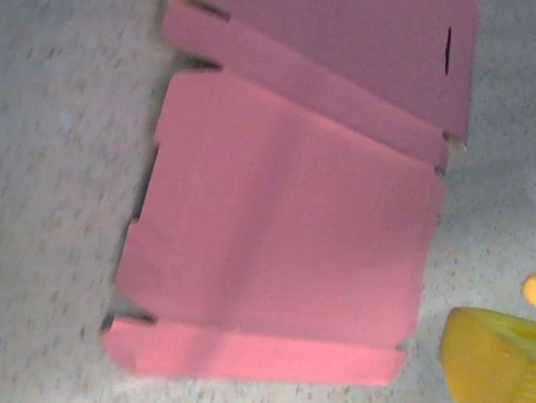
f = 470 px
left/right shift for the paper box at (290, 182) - right: 1.8 inches
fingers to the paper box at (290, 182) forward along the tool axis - 7.0 inches
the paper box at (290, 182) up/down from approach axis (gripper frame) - down: 2.7 inches
